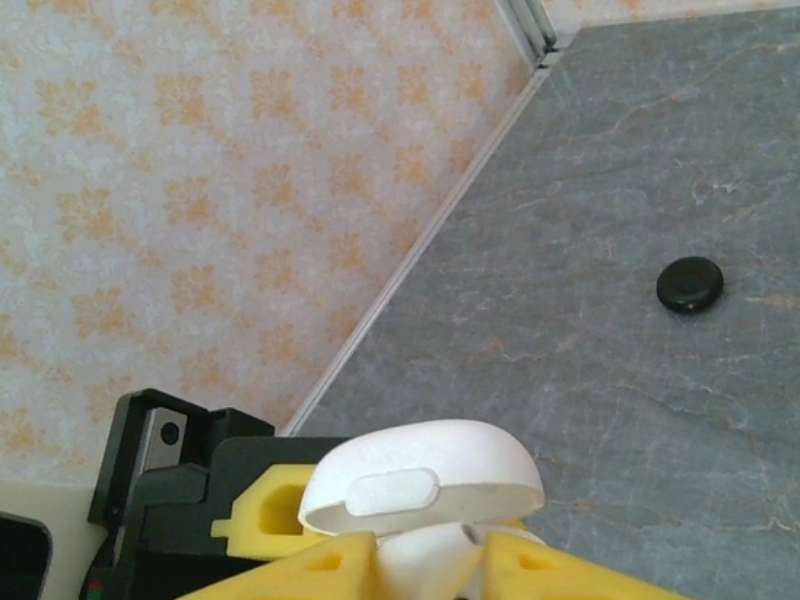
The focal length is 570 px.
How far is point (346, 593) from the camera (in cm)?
7.0
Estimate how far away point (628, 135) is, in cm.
58.6
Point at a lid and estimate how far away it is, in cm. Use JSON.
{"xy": [424, 475], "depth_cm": 9.4}
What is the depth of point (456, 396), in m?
0.545
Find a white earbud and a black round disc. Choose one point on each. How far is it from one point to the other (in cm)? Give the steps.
White earbud: at (431, 562), depth ~ 9.1 cm
Black round disc: at (689, 283), depth ~ 44.4 cm
Offset across the image ~ 21.9 cm
Depth offset = 44.4 - 9.1 = 35.3 cm
Total distance = sqrt(offset across the image**2 + depth offset**2) = sqrt(21.9**2 + 35.3**2) = 41.5 cm
